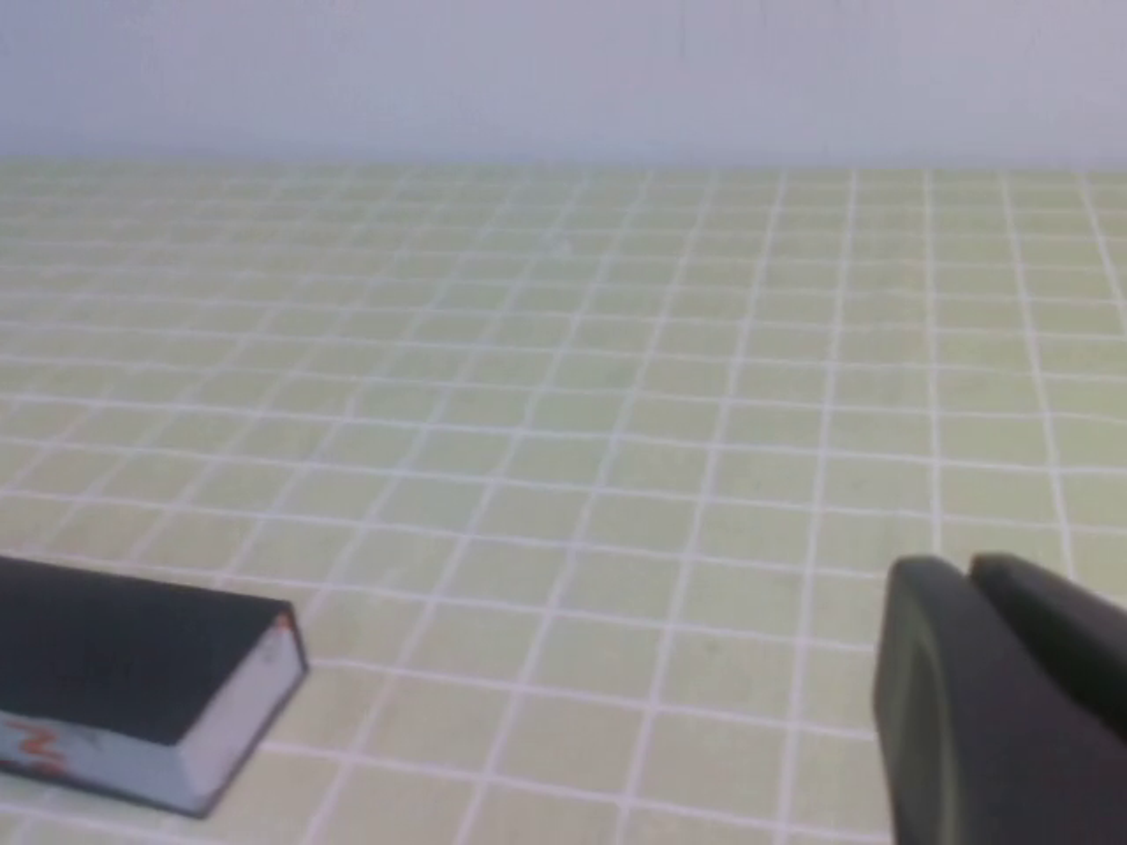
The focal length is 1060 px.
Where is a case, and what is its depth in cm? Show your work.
Position in the image: (122, 678)
Edge pixels: (124, 798), (158, 583)
Size in pixels = sqrt((158 - 124)**2 + (798 - 583)**2) = 218 px
Physical size ~ 7.8 cm
Distance = focal length * physical size / size in pixels = 1060 * 7.8 / 218 = 37.9 cm
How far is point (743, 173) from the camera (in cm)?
80.4
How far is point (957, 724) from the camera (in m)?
0.084
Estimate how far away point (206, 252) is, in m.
0.789
